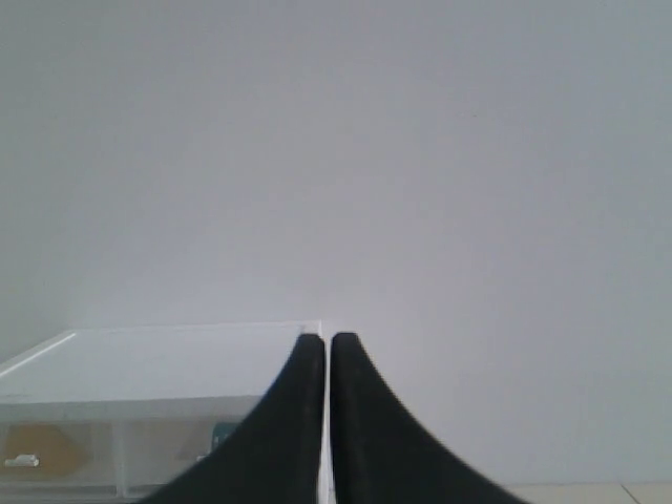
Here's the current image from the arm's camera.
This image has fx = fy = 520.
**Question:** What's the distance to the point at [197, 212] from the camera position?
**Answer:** About 0.621 meters.

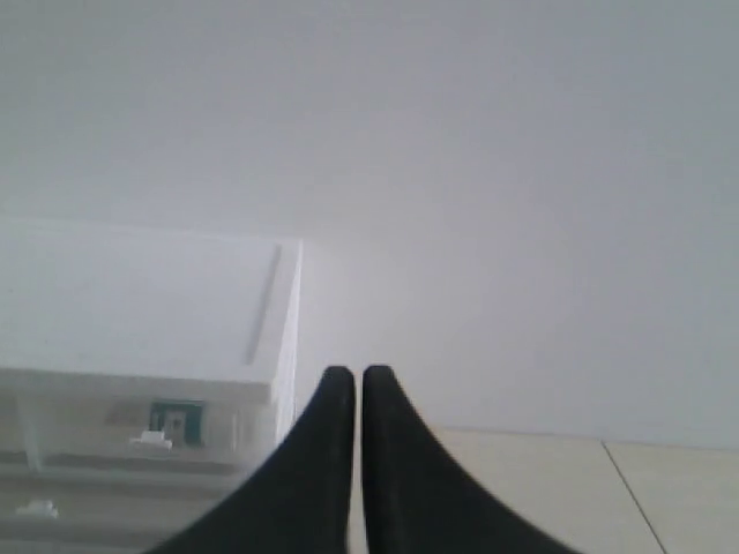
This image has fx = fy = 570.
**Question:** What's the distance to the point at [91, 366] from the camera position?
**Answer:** About 0.401 meters.

